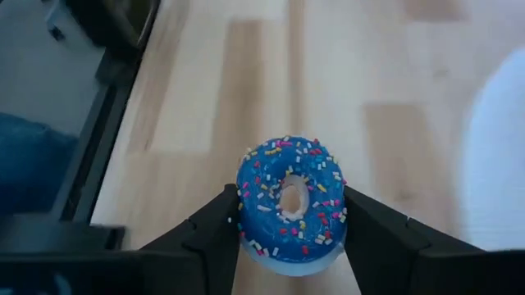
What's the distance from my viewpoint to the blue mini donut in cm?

It's 8.7 centimetres away.

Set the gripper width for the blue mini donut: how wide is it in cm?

I'd estimate 3.7 centimetres.

